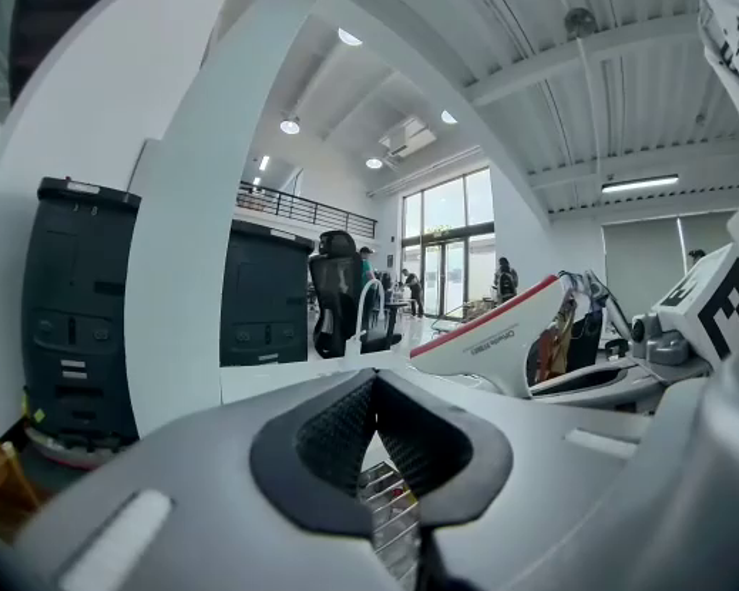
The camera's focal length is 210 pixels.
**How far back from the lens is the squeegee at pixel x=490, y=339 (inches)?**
~6.3 in

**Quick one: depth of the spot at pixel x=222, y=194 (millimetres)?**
~389 mm

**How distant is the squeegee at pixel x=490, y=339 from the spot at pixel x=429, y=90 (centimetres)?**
~188.1 cm

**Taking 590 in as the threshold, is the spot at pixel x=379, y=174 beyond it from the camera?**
No

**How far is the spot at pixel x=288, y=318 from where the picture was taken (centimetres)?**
~100.5 cm

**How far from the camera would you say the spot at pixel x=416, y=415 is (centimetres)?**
~7.3 cm

